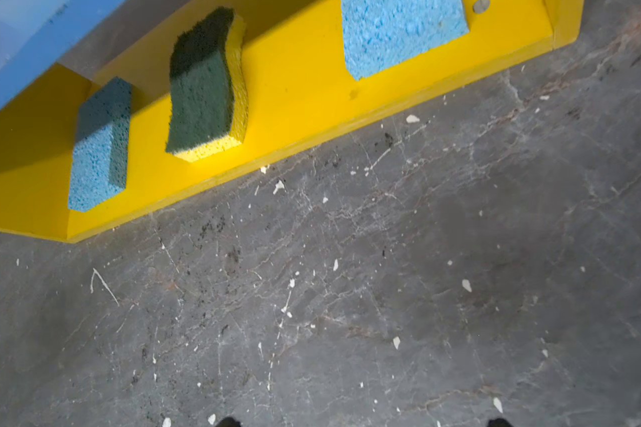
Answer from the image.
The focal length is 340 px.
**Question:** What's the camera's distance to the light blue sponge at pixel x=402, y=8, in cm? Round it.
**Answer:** That's 21 centimeters.

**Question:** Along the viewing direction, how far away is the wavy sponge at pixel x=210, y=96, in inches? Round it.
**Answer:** The wavy sponge at pixel x=210, y=96 sits about 10 inches away.

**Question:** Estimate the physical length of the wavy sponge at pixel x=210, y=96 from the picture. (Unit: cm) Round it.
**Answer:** Approximately 12 centimeters.

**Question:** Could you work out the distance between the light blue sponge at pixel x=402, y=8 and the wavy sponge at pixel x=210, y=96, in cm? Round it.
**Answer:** Somewhere around 16 centimeters.

